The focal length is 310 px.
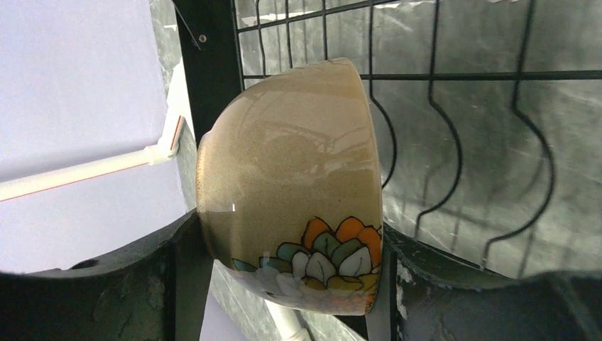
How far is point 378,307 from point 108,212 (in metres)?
0.567

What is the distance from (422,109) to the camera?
0.175 m

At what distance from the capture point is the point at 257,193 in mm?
96

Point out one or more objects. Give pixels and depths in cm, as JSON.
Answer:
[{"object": "painted flower", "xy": [324, 264], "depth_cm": 9.4}]

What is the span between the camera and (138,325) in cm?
7.0

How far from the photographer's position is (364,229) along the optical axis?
0.091 m

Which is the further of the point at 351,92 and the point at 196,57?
the point at 196,57

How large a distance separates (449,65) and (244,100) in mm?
113

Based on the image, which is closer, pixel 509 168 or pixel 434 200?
pixel 509 168

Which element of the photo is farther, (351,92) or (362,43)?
(362,43)

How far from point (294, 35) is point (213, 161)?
0.161 metres

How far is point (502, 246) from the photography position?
16.0cm

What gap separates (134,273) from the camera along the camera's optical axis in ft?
0.227

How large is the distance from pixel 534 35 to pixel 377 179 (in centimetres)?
10.5

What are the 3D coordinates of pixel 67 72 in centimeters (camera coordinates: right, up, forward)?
(-33.9, 14.5, 44.0)

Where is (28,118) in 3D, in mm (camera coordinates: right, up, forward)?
(-387, 76, 430)

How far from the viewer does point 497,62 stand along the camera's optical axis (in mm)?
141

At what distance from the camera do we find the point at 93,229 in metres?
0.529
